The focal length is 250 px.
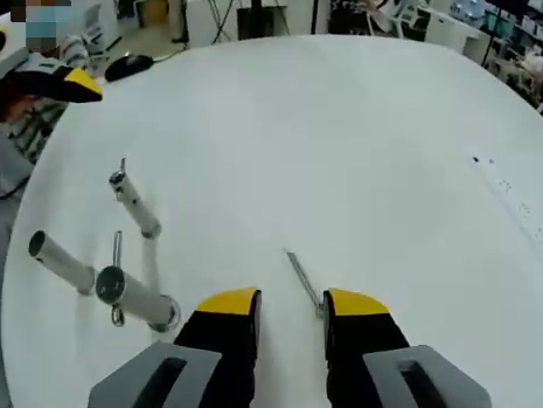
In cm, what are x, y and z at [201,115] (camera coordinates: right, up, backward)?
(-8.7, 10.7, -28.0)

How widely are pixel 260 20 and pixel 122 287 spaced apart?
34.07 inches

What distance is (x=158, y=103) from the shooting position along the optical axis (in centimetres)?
30.6

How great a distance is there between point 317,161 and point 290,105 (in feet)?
0.342

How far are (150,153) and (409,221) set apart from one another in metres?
0.261

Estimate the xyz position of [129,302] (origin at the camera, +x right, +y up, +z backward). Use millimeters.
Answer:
(-66, -47, -95)

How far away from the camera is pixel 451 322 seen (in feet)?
0.428

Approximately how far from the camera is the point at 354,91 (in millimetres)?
315

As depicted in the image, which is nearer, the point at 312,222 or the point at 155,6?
the point at 312,222

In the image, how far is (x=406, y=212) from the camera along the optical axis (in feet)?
0.626

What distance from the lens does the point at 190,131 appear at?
260mm

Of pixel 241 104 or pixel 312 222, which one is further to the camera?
pixel 241 104

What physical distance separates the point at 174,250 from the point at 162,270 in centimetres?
1.8

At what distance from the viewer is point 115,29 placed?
303.4cm

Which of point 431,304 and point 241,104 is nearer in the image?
point 431,304

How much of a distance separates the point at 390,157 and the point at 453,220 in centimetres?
9.2

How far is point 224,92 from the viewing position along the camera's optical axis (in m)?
0.312

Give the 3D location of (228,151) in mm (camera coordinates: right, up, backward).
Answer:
(-43, 51, -239)

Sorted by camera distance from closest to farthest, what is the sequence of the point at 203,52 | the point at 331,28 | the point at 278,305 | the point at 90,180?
the point at 278,305, the point at 90,180, the point at 203,52, the point at 331,28

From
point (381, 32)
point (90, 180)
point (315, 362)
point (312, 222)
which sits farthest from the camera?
point (381, 32)

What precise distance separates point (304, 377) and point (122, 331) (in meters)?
0.124

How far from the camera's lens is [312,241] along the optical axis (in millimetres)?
179

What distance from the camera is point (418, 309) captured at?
14.1 cm
